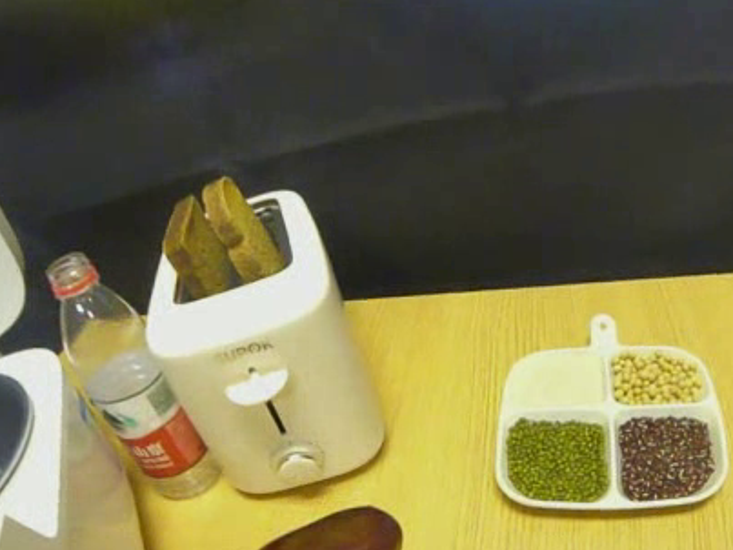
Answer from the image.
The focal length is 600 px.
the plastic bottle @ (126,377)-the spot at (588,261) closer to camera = the plastic bottle @ (126,377)
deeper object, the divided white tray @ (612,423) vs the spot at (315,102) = the spot at (315,102)
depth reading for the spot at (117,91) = 22 inches
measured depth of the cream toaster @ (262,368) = 13 inches
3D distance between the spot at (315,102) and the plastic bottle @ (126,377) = 14 inches
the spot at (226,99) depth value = 22 inches
